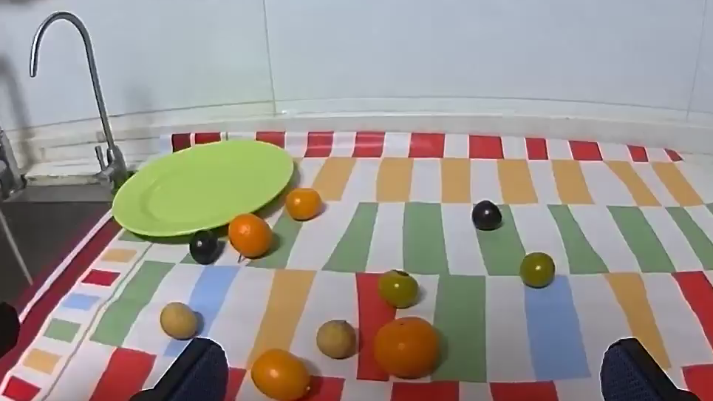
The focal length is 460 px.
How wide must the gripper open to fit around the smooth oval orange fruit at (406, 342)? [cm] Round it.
around 4 cm
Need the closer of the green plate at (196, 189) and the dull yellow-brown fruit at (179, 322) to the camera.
the dull yellow-brown fruit
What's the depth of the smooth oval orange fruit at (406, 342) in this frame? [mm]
around 267 mm
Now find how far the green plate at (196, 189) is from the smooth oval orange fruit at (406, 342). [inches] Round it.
around 14 in
